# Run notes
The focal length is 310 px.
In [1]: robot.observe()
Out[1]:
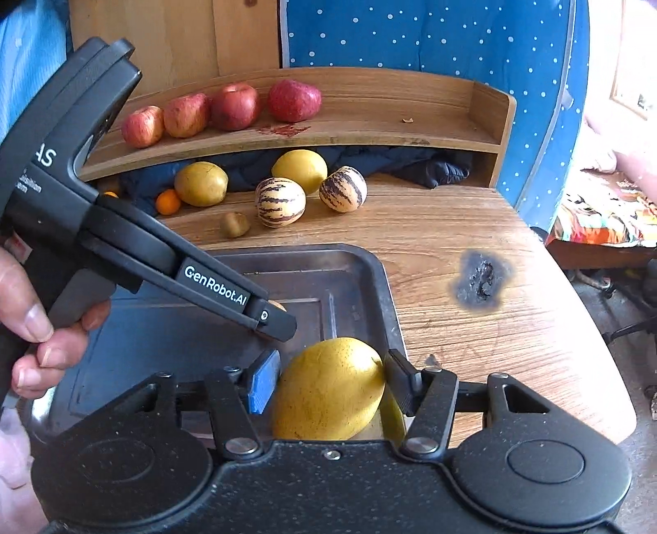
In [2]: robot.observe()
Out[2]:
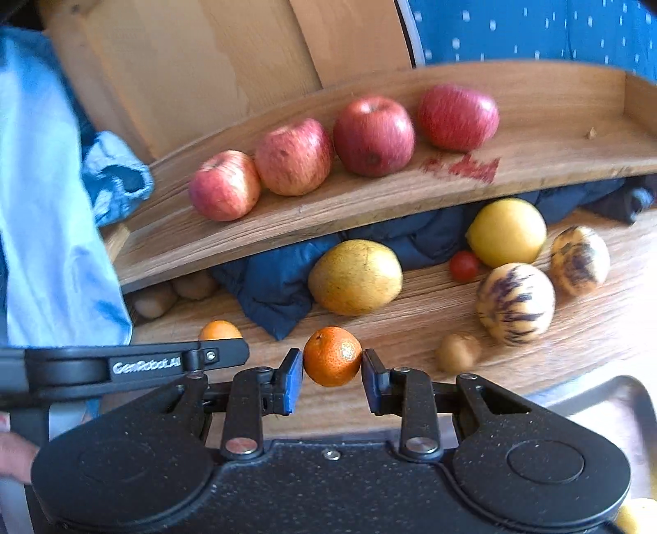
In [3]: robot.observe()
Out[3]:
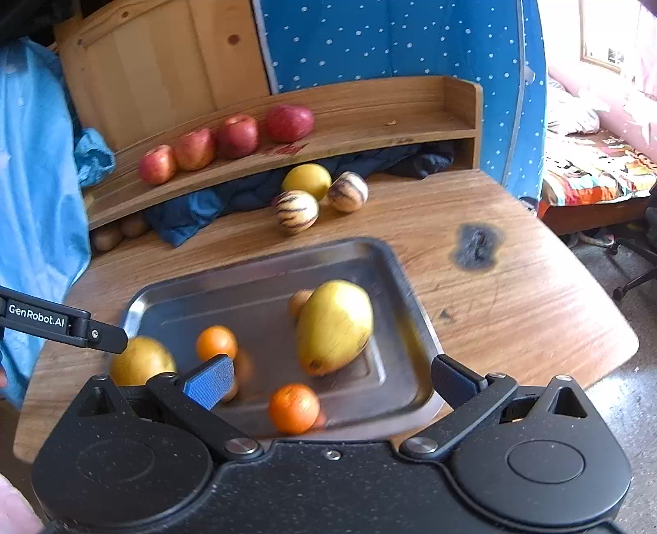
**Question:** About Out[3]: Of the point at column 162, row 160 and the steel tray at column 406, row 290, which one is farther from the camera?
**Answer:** the point at column 162, row 160

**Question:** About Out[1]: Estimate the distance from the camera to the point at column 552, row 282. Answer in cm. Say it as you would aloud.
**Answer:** twenty-five centimetres

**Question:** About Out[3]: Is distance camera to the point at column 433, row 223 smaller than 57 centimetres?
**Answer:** yes

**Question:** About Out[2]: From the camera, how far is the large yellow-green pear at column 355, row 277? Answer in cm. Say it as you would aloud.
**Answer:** twenty-one centimetres

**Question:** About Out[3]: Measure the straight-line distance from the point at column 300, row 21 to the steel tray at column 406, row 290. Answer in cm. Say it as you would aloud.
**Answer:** forty-one centimetres

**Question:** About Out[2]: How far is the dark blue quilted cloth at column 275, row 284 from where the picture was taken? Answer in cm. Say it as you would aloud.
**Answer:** twenty-four centimetres

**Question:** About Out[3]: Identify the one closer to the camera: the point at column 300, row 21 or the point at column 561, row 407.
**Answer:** the point at column 561, row 407

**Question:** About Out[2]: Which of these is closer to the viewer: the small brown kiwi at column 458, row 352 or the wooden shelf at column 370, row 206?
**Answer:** the small brown kiwi

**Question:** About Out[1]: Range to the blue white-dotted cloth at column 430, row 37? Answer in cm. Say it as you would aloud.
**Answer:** thirty-two centimetres

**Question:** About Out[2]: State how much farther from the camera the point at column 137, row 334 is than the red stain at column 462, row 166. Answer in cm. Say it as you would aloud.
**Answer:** nine centimetres

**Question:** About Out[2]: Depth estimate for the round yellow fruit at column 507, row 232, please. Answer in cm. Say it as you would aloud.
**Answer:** nineteen centimetres

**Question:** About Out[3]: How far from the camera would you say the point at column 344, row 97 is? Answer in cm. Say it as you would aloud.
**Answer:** forty-two centimetres

